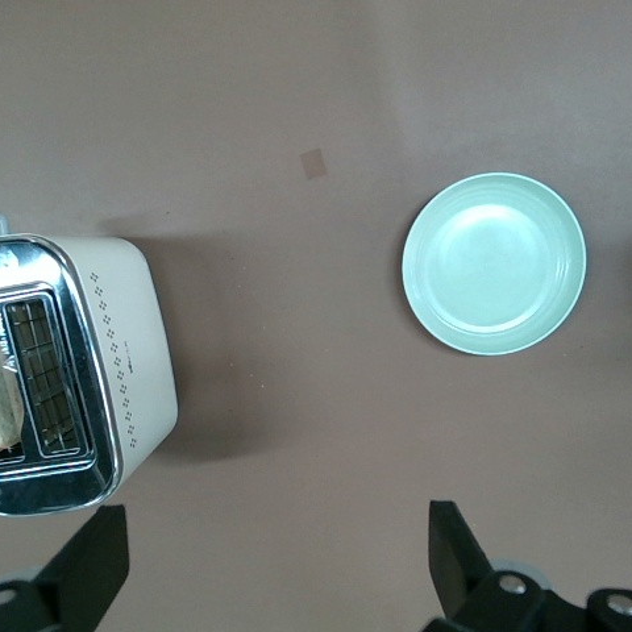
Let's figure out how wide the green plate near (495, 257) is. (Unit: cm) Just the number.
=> 19.7
